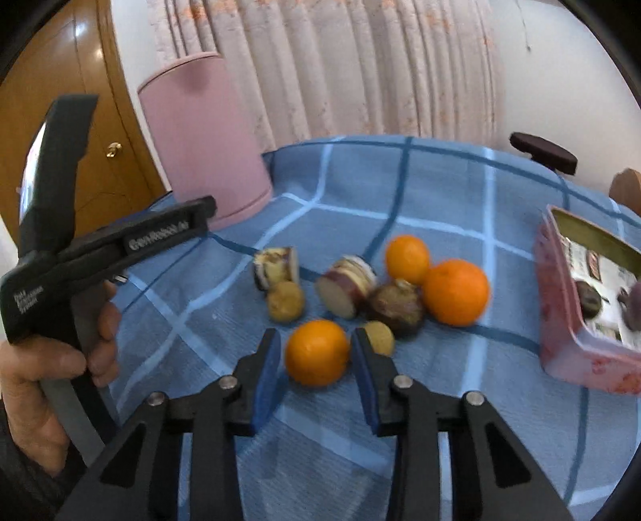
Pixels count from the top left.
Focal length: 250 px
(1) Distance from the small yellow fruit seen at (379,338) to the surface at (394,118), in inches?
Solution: About 51.1 inches
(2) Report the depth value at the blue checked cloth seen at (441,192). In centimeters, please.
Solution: About 22.9 centimeters
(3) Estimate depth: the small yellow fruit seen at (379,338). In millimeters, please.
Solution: About 125 millimeters
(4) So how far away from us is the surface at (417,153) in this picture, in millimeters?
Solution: About 244 millimeters
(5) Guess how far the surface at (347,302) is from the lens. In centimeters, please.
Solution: About 14.8 centimeters
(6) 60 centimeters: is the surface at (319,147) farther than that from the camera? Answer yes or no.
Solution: No
